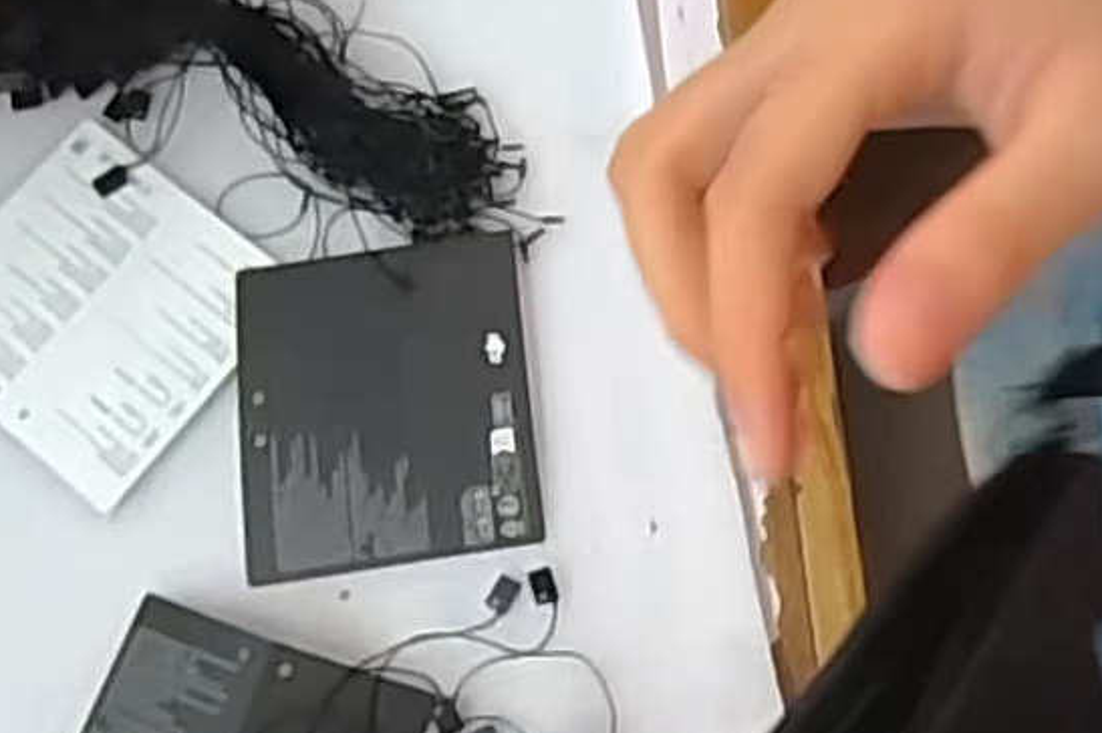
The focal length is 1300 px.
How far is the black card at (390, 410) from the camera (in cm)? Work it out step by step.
Edge pixels: (390, 249), (390, 569)
Real size ≈ 9.9 cm
Size in the image = 569 − 249 = 320 px
Distance = focal length × real size ÷ size in the image = 1300 × 9.9 ÷ 320 = 40.2 cm
